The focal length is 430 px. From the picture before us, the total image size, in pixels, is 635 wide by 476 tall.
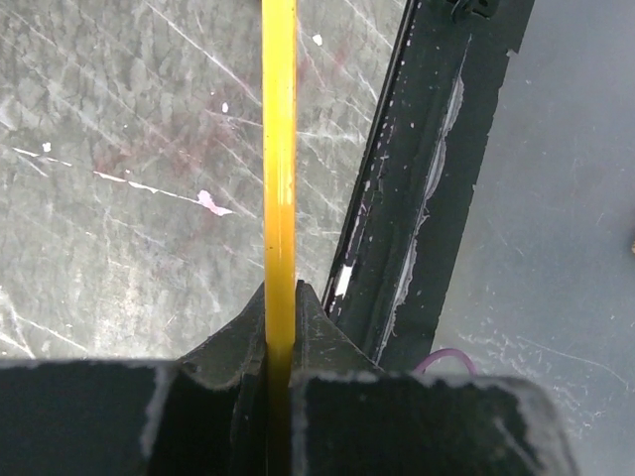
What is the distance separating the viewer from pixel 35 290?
33.1 centimetres

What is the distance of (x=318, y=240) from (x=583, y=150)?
1.085 ft

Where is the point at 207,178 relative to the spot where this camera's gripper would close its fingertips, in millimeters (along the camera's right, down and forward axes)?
(-85, -69, 218)

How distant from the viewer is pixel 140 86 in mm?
345

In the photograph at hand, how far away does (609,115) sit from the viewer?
49.8 cm

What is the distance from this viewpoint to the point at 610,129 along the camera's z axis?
0.500 m

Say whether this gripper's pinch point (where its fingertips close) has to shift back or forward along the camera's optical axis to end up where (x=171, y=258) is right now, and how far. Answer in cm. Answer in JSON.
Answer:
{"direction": "forward", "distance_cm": 21.3}

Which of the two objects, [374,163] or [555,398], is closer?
[374,163]

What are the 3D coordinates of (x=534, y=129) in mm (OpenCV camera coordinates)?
(234, -117, 465)

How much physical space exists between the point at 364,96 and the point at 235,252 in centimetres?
18.9

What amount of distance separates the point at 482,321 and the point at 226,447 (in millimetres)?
451

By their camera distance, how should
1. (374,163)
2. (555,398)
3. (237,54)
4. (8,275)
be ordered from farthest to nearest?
(555,398) → (374,163) → (237,54) → (8,275)

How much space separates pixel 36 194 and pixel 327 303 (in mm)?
261

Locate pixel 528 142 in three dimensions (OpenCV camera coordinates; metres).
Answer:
(0.227, -0.103, 0.464)

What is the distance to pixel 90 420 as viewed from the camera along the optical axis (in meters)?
0.031

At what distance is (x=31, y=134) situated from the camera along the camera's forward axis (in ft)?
1.062

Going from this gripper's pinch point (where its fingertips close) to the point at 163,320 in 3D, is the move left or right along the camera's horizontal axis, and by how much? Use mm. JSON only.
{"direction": "left", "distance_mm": 123}

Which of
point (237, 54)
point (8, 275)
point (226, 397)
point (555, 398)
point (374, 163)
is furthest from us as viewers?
point (555, 398)

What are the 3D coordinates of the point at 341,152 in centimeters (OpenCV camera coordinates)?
(2.3, -8.0, 40.2)

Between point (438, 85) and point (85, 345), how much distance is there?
39.9cm

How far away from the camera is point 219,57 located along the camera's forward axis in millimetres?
363

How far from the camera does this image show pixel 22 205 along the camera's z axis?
32.5 centimetres

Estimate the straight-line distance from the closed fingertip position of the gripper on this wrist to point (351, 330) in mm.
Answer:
279

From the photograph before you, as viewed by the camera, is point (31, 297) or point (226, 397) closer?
point (226, 397)

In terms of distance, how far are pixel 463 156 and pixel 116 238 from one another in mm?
337

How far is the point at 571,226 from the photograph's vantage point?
49.0cm

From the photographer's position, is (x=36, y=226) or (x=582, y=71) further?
(x=582, y=71)
